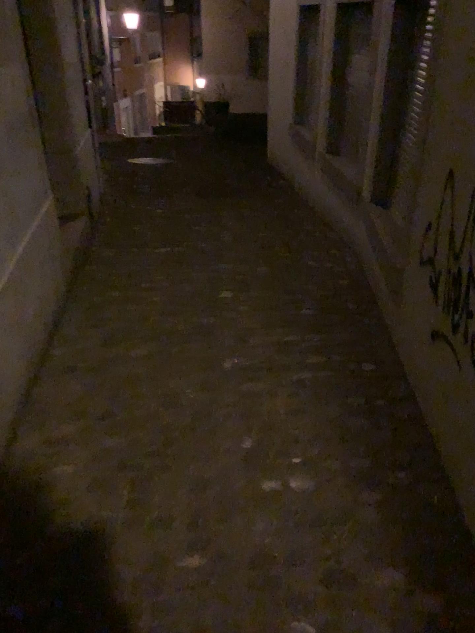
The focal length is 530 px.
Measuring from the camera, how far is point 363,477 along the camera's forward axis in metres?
1.82

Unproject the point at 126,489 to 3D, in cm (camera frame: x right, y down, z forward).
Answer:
(-38, 61, 179)

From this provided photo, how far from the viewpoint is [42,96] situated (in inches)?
143

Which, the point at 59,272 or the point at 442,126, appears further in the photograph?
the point at 59,272

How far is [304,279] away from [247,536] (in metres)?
2.16

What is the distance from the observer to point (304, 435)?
204 centimetres

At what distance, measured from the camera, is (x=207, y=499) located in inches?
69.2

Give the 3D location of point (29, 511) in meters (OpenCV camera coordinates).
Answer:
(-0.66, 0.65, 1.69)

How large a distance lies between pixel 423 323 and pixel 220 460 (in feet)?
3.20

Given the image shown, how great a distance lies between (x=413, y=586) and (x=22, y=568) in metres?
1.10

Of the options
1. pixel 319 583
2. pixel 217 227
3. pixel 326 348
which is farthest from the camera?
pixel 217 227

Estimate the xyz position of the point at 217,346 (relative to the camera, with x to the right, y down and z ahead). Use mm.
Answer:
(-97, 189, 2715)

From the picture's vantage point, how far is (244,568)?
1.51m

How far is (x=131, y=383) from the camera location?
2.39 metres

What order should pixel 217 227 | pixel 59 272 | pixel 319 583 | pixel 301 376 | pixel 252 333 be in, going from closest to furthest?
1. pixel 319 583
2. pixel 301 376
3. pixel 252 333
4. pixel 59 272
5. pixel 217 227

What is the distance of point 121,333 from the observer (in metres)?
2.84

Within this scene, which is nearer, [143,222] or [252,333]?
[252,333]

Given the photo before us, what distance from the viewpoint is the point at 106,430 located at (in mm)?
2086

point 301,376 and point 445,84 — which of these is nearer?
point 445,84

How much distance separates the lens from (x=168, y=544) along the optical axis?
5.22ft

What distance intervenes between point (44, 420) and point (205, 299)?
1.37 metres

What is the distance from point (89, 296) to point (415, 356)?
6.69 feet

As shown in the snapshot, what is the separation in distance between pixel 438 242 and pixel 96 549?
1668 millimetres
